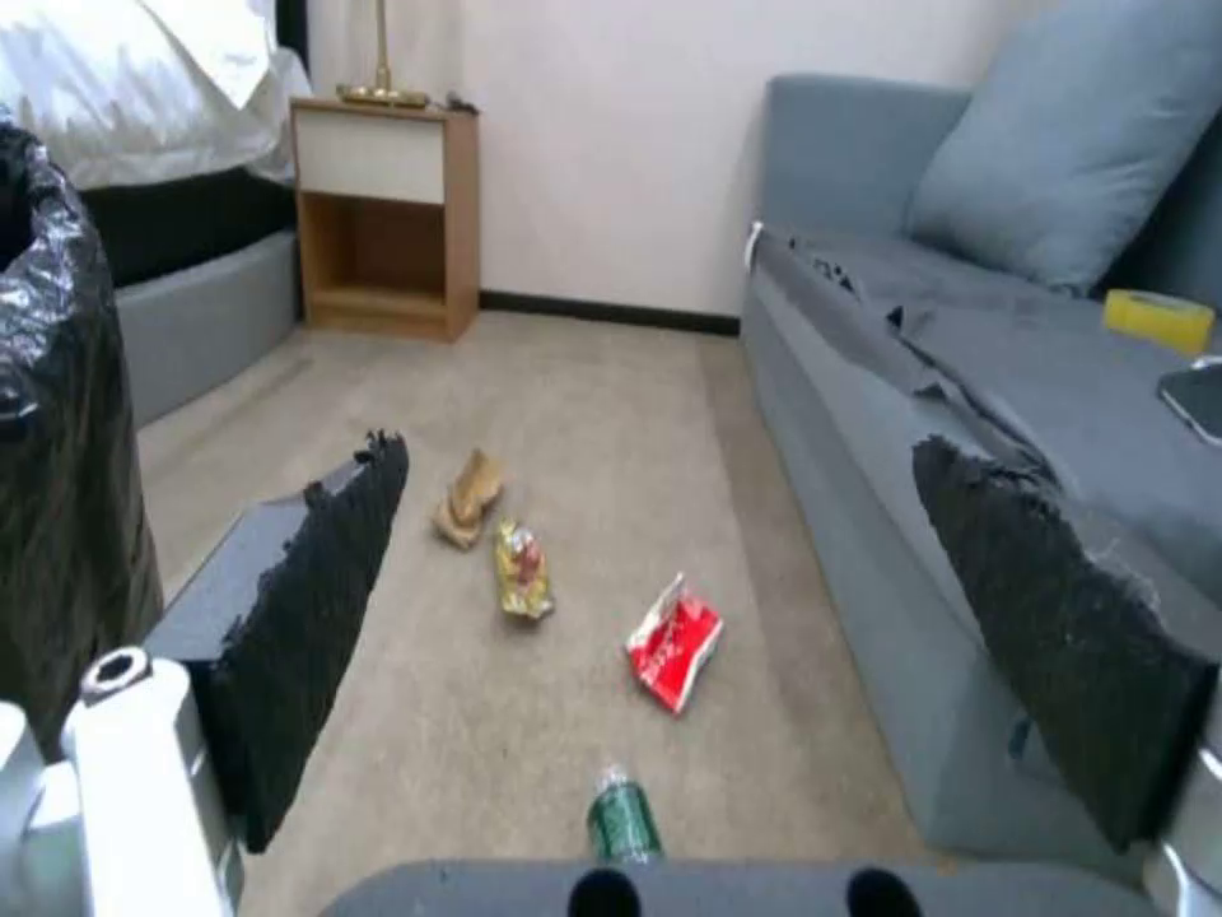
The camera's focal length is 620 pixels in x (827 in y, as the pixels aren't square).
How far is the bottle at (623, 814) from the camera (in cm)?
52.6
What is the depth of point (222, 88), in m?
1.236
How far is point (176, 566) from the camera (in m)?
0.841
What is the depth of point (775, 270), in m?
1.312
